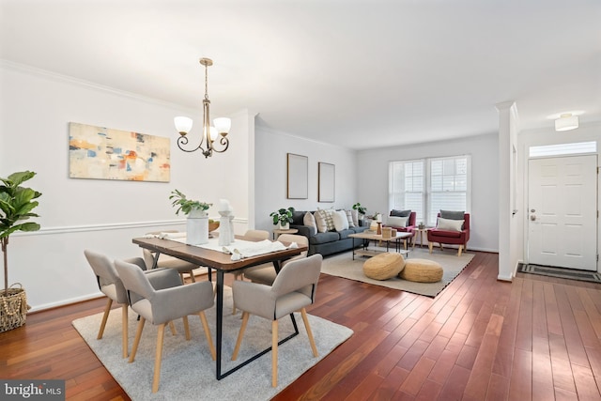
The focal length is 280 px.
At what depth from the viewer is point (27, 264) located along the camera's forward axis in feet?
9.59

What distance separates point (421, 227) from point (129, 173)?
232 inches

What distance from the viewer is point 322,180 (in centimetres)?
706

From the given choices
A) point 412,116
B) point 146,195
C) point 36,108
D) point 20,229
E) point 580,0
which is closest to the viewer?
point 580,0

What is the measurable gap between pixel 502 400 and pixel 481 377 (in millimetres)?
216

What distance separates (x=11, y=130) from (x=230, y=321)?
116 inches

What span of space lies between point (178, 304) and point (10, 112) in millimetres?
2819

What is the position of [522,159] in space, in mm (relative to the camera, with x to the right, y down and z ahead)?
(4209, -783, 5293)

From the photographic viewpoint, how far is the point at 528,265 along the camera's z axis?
5.20 m

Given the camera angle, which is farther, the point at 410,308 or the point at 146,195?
the point at 146,195

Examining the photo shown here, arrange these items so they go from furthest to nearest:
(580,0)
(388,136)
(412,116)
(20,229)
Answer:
(388,136)
(412,116)
(20,229)
(580,0)

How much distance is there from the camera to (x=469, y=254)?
6.09 m

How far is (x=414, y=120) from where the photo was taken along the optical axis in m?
5.02

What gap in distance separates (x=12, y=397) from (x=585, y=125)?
305 inches

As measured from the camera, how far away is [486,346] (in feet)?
7.70

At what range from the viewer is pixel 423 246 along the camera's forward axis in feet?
22.6

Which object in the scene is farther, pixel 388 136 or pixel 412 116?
pixel 388 136

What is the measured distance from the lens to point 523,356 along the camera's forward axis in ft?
7.23

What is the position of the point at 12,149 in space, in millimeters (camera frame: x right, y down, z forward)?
(-2916, -514, 2830)

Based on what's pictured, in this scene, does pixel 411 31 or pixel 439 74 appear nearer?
pixel 411 31

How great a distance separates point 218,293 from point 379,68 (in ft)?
8.75

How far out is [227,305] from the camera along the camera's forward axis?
3197 mm

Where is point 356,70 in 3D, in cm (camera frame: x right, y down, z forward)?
(60, -139, 300)
